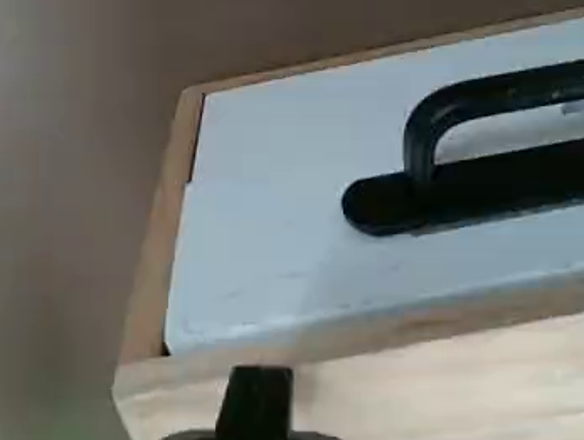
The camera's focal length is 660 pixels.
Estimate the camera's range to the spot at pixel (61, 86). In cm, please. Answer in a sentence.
It's 33.1 cm away.

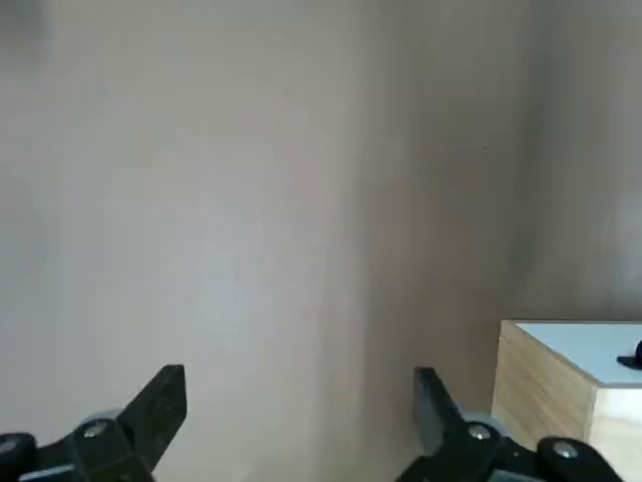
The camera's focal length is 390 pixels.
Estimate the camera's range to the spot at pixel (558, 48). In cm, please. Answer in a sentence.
It's 54.5 cm away.

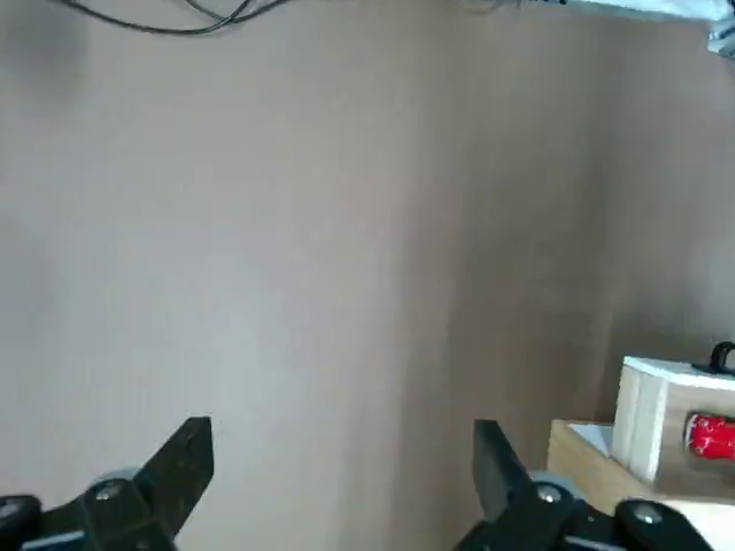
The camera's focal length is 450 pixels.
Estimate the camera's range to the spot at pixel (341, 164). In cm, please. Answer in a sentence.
It's 58.7 cm away.

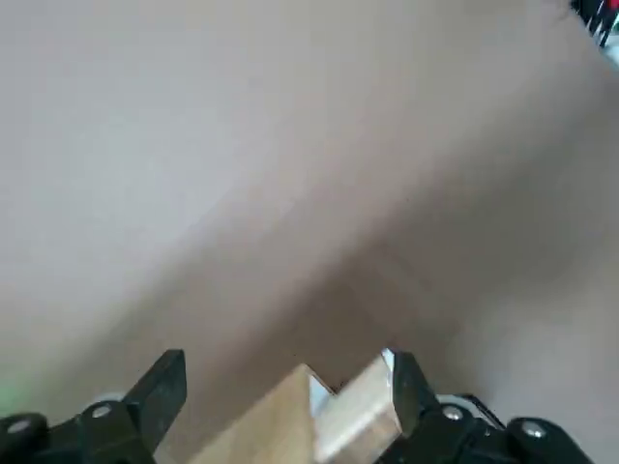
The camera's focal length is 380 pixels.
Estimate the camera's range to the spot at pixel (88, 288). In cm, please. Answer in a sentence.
It's 51.0 cm away.

